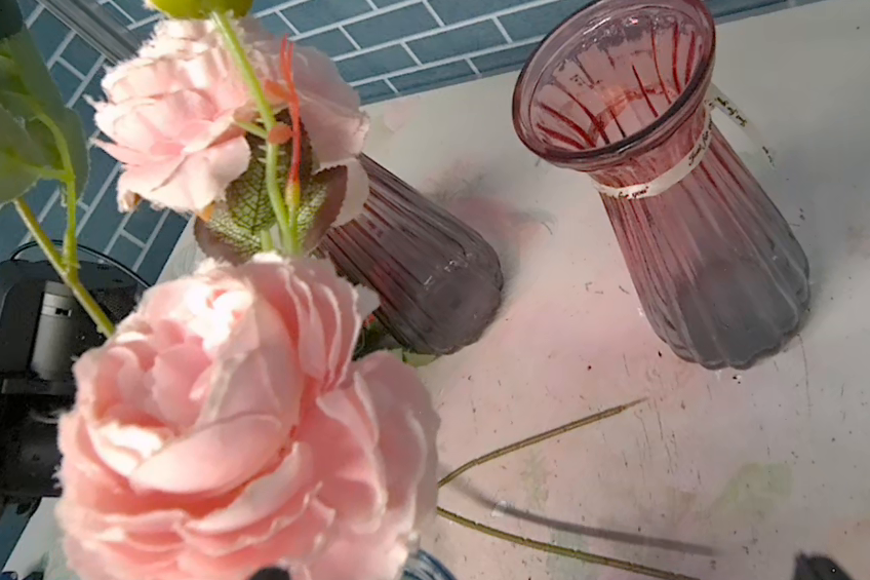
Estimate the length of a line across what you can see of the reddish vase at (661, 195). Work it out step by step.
Real size ≈ 22.8 cm
Endpoints: (587, 7), (730, 368)
Apparent size = sqrt((730 - 587)^2 + (368 - 7)^2) = 388 px
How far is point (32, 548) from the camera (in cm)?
69.2
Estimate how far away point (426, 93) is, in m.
0.787
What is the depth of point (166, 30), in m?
0.188
